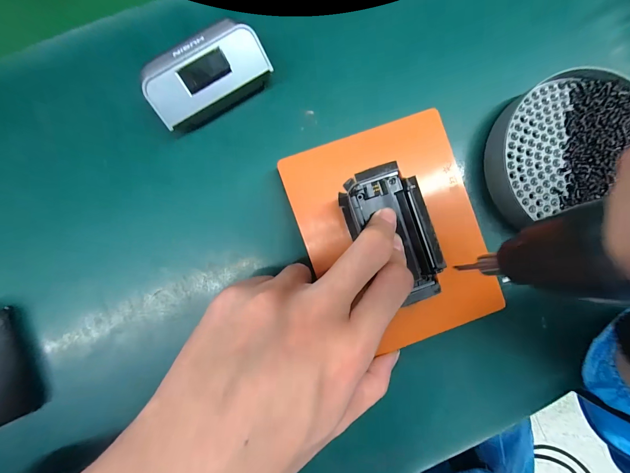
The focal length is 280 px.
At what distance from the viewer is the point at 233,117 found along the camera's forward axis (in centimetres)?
19.1

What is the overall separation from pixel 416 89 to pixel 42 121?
259 mm

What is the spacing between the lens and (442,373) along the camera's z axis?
0.20 metres

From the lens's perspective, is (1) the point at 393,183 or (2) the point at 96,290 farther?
(2) the point at 96,290

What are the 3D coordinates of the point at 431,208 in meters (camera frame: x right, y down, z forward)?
(0.076, -0.018, 0.178)

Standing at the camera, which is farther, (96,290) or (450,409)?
(96,290)

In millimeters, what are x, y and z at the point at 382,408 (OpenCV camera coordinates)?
(48, 122, 195)

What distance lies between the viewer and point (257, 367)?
0.384 feet

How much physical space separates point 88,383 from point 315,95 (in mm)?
274

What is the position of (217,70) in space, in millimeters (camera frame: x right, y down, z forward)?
(-59, -101, 167)

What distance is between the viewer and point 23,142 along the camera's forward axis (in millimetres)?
183

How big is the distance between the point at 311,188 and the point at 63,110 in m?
0.18

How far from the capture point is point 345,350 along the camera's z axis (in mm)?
124

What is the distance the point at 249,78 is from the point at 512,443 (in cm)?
43.2

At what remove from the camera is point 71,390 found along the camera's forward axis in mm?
199

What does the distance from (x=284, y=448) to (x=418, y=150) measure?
0.17 metres

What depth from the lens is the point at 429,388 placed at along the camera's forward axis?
19.7 cm

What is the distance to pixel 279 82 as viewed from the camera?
0.19 meters

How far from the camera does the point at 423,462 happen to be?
18.9cm

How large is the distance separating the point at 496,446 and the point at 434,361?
0.18 m

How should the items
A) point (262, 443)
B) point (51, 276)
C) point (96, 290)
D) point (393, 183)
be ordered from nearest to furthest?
point (262, 443), point (393, 183), point (51, 276), point (96, 290)

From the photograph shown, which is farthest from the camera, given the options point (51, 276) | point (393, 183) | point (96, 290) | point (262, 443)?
point (96, 290)
